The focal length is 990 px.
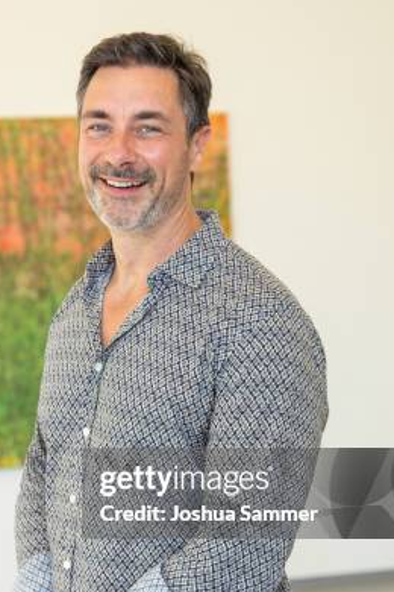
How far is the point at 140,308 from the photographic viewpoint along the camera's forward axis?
1.48m

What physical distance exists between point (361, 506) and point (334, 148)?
5.07 feet

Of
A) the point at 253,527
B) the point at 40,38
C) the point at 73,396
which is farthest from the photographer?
the point at 40,38

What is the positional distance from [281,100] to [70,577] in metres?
3.13

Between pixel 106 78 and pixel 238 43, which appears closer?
pixel 106 78

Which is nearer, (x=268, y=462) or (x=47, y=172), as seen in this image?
(x=268, y=462)

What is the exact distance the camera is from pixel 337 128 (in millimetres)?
4371

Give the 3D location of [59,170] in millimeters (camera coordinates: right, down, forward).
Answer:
(-569, -518, 4102)

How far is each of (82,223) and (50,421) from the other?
2574 mm

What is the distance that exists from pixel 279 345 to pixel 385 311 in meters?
3.22

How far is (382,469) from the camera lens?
4414 mm

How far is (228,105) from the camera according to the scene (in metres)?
4.28

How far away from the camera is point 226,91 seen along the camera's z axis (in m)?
4.28

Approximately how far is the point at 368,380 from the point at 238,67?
4.87 feet

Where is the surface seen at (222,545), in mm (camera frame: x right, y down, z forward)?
(33, 329, 1295)

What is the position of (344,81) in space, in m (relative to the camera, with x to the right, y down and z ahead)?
(0.64, -0.93, 4.38)

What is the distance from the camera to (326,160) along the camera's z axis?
436 cm

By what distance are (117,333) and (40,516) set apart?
395mm

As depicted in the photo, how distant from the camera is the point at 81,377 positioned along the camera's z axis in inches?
61.3

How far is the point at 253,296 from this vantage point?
4.61 feet

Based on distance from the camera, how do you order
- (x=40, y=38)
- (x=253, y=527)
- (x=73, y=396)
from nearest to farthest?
(x=253, y=527)
(x=73, y=396)
(x=40, y=38)

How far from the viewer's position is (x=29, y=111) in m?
4.08
